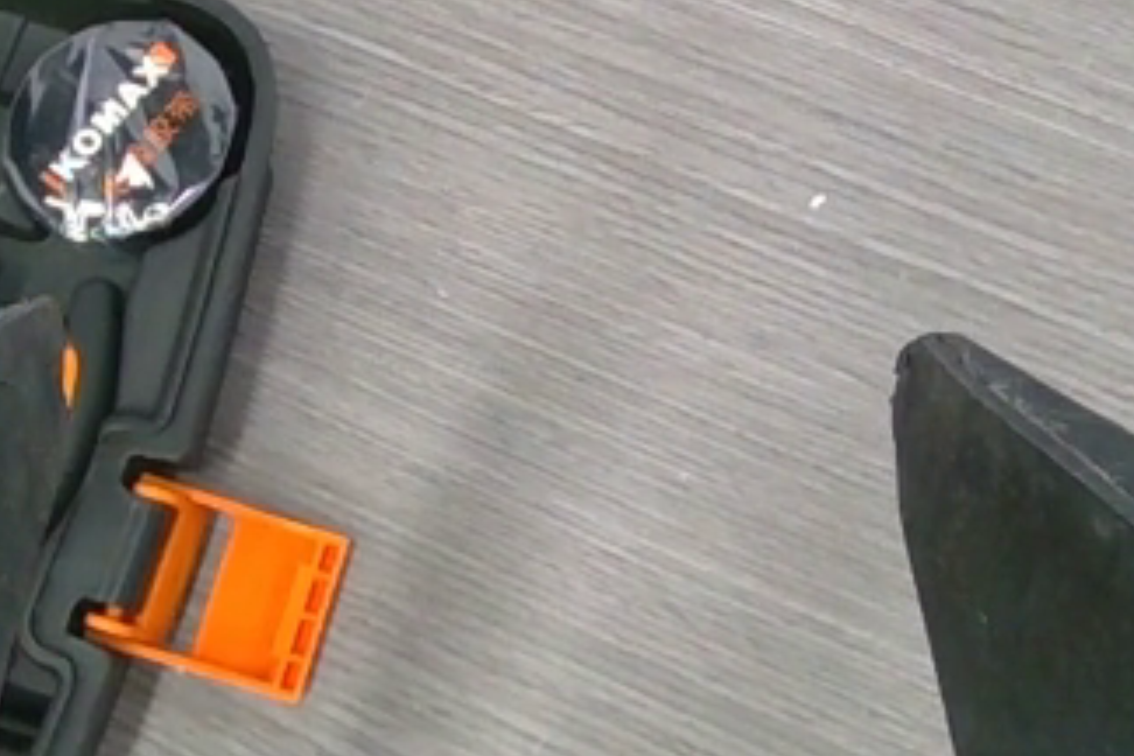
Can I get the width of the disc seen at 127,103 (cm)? ~5.1 cm
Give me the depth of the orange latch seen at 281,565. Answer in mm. ~329 mm
